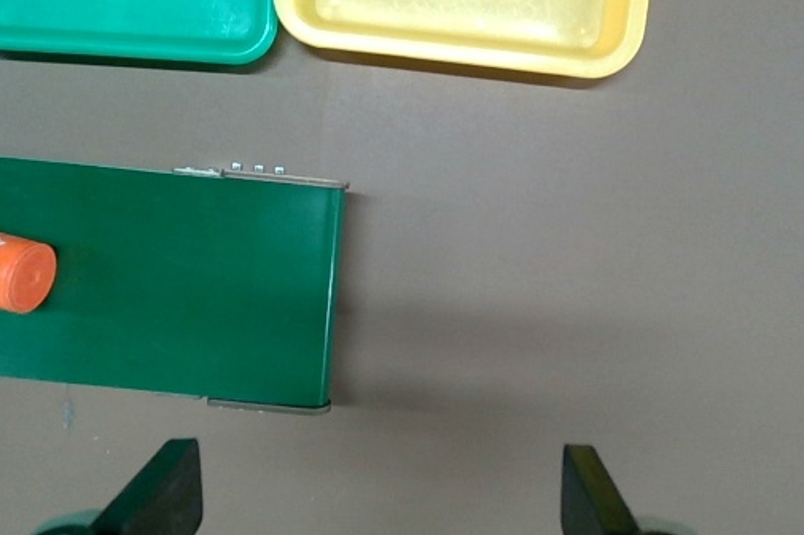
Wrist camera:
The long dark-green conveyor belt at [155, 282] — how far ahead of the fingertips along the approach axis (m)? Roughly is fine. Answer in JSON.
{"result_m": 0.25}
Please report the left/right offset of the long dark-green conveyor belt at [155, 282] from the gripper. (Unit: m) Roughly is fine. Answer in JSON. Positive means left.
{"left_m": 0.17}
